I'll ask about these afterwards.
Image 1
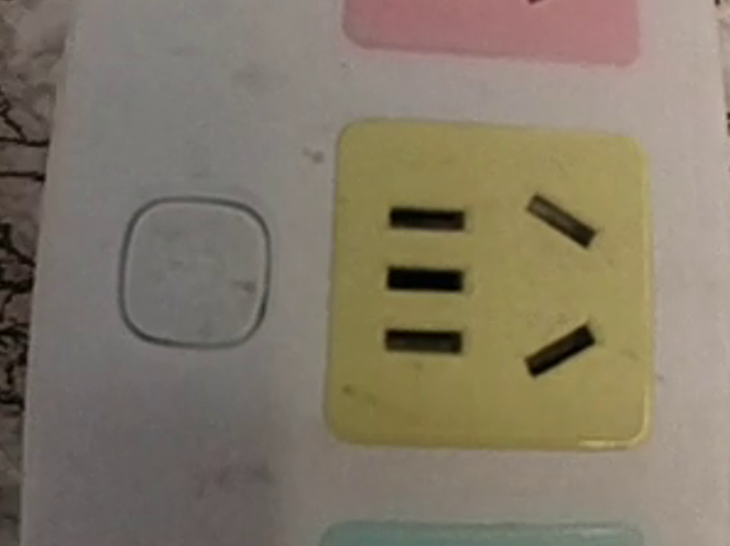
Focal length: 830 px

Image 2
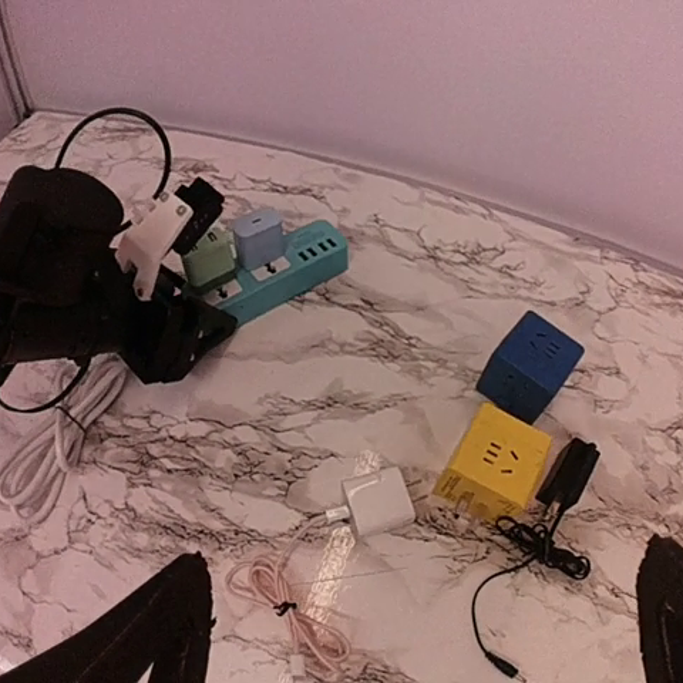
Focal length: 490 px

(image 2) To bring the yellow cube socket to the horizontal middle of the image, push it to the left.
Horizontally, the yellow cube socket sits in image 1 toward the right.
